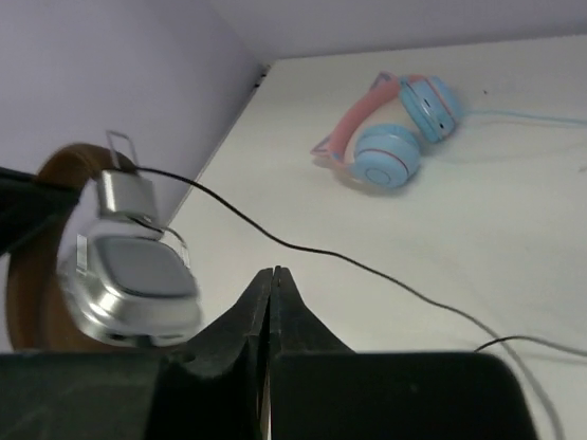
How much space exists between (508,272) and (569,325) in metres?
0.07

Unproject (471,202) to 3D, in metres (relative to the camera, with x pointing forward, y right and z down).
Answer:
(0.475, 0.202, -0.020)

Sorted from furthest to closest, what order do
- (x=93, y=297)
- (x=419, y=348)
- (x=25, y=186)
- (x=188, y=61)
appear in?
(x=188, y=61)
(x=419, y=348)
(x=25, y=186)
(x=93, y=297)

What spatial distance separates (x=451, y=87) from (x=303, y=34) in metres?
0.34

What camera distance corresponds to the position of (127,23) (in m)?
0.77

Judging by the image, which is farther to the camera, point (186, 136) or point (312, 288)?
point (186, 136)

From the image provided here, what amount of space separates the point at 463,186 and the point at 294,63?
0.51m

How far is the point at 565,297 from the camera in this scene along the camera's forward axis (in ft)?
1.23

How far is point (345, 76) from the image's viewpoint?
29.02 inches

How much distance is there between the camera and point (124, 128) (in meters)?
0.81

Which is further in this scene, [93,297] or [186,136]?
[186,136]

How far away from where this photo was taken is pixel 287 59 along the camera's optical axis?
89.3cm

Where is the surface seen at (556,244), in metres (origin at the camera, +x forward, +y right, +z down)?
(0.400, 0.253, 0.024)

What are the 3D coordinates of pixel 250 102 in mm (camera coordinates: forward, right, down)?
(897, -93, -253)

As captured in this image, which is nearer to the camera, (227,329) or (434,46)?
(227,329)

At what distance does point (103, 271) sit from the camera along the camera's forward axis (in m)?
0.19

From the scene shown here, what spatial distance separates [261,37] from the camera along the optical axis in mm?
881

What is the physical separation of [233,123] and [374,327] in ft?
1.93

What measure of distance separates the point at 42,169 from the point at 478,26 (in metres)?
0.57

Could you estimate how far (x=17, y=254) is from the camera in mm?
297

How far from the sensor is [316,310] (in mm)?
523

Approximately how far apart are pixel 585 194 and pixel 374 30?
0.43 meters

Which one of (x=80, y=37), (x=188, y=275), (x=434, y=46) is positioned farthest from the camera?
(x=80, y=37)
